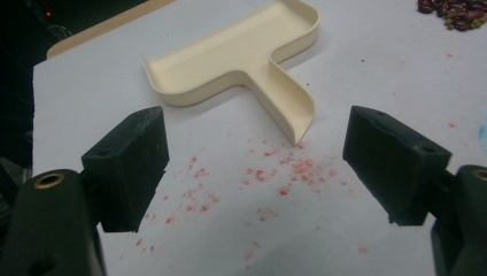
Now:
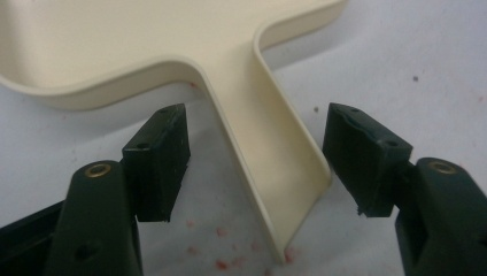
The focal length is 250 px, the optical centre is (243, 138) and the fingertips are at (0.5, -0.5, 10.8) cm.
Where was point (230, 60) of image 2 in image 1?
[261, 68]
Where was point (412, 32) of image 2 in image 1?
[358, 40]
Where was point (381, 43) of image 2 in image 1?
[341, 48]
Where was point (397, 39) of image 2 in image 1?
[350, 45]
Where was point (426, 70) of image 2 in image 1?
[368, 56]
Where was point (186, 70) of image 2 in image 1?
[240, 76]
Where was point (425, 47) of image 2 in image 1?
[366, 46]
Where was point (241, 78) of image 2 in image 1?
[267, 76]
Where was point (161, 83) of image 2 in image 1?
[227, 87]
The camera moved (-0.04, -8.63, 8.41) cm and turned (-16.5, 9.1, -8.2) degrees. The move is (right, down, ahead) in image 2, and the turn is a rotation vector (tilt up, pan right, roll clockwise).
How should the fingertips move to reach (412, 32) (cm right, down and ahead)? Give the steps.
Match in image 1: (358, 40)
Lens distortion: small
Without the rotation = (358, 40) rotated by (16.5, -9.1, 8.2) degrees = (346, -28)
Shift in x = 346 - 412 = -66 px
Pixels from centre = 346 - 243 = 103 px
Depth = (focal length * move right - pixels from centre * move ahead) / shift = (250 * (-0.04) - 103 * 8.41) / (-66) = (-10 - 866.23) / (-66) = -876.23 / (-66) = 13.3 cm
Right of the camera = (x - centre x) * depth / focal length = (412 - 243) * 13.3 / 250 = 9.0 cm
Down from the camera = (y - centre y) * depth / focal length = (32 - 138) * 13.3 / 250 = -5.6 cm
From the fingertips = (right, down, depth) - fingertips = (9.0, -5.6, 13.3) - (0.5, -0.5, 10.8) = (8.5, -5.1, 2.5) cm
Between the fingers? no
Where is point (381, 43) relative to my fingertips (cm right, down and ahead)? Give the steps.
Match in image 1: (341, 48)
Lens distortion: small
Without the rotation = (341, 48) rotated by (16.5, -9.1, 8.2) degrees = (327, -22)
Shift in y = -22 - 43 = -65 px
Pixels from centre = -22 - 138 = -160 px
Depth = (focal length * move down - pixels from centre * move ahead) / shift = (250 * (-8.63) - (-160) * 8.41) / (-65) = (-2157.5 - (-1345.6)) / (-65) = -811.9 / (-65) = 12.5 cm
Right of the camera = (x - centre x) * depth / focal length = (381 - 243) * 12.5 / 250 = 6.9 cm
Down from the camera = (y - centre y) * depth / focal length = (43 - 138) * 12.5 / 250 = -4.8 cm
From the fingertips = (right, down, depth) - fingertips = (6.9, -4.8, 12.5) - (0.5, -0.5, 10.8) = (6.4, -4.3, 1.7) cm
Between the fingers? no
